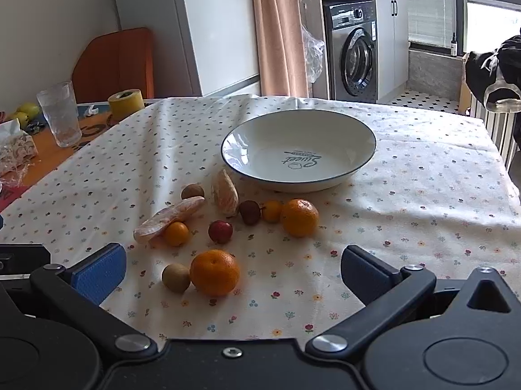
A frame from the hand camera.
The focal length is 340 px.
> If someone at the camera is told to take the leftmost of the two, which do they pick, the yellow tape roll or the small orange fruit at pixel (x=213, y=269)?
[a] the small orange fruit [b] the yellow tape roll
b
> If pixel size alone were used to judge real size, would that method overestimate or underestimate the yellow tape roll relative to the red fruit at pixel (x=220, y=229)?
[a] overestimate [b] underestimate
b
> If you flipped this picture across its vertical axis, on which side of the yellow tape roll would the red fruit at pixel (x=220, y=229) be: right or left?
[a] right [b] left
b
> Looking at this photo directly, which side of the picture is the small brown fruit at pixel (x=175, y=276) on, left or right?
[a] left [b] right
a
